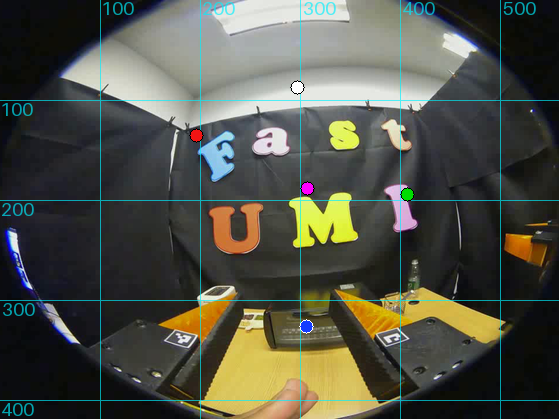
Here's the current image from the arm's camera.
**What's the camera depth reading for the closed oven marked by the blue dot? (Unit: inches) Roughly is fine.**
16 inches.

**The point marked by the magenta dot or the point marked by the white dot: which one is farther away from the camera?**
The point marked by the white dot.

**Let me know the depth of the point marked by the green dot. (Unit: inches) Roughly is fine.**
35 inches.

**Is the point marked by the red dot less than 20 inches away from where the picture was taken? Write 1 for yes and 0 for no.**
0

